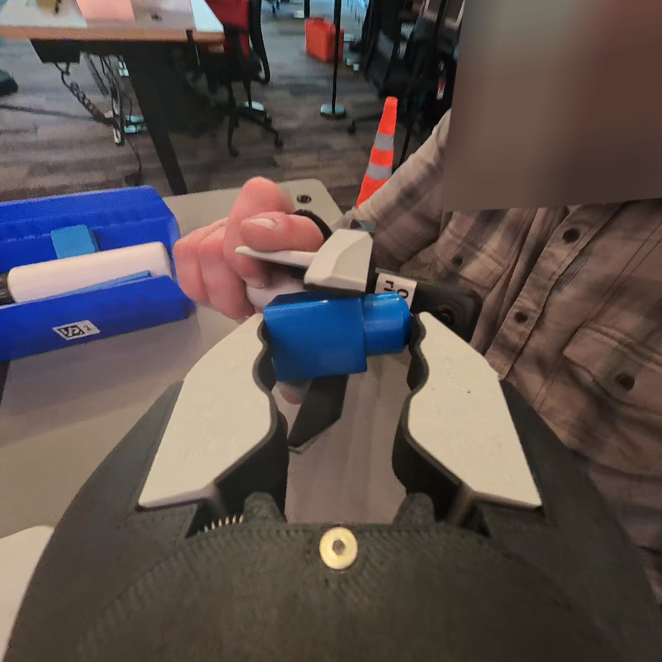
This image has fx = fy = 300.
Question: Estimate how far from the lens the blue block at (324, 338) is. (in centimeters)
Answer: 11.7 cm from the camera.

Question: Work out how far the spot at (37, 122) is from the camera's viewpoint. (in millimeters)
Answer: About 2318 mm.

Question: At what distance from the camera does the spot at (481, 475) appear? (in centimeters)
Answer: Depth: 6.2 cm.

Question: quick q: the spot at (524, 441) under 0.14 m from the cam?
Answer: yes

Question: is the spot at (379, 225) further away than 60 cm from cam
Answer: no

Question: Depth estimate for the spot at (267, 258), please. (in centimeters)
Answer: It's about 12.5 cm away.

